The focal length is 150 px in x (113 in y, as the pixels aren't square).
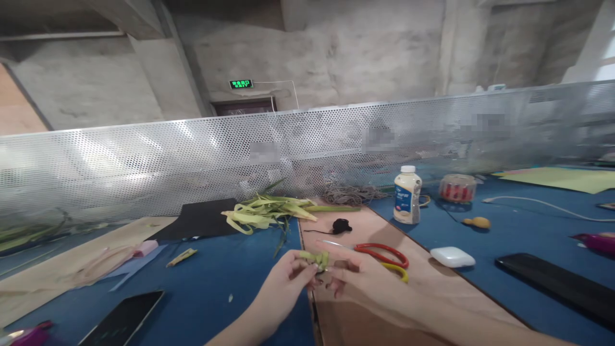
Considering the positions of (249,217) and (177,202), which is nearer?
(249,217)

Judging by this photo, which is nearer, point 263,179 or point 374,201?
point 374,201

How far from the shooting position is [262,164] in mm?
632

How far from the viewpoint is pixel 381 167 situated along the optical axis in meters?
0.702

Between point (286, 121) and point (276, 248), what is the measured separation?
0.556 m

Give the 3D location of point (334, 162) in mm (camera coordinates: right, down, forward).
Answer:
(148, -60, 658)

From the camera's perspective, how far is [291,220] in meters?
0.517

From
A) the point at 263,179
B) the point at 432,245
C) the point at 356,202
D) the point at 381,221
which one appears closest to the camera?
the point at 432,245

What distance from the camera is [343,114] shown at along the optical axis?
59.8 centimetres

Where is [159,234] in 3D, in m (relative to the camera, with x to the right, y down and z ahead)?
(-0.480, 0.280, 0.515)

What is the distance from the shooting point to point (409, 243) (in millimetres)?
363

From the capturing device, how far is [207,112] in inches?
87.30

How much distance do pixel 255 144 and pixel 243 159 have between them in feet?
0.312

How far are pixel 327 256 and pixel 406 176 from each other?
32.4 centimetres

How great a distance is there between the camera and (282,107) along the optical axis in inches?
90.71

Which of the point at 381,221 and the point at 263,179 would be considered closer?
the point at 381,221

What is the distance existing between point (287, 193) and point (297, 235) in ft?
0.918

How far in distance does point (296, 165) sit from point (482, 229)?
1.941ft

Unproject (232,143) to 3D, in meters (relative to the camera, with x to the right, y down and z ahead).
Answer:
(-0.270, -0.153, 0.599)

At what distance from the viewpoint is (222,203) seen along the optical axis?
2.173 feet

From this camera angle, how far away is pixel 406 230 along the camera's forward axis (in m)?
0.410

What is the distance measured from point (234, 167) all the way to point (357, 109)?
1.921 ft

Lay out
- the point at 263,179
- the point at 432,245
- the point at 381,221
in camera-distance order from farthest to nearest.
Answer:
the point at 263,179 > the point at 381,221 > the point at 432,245
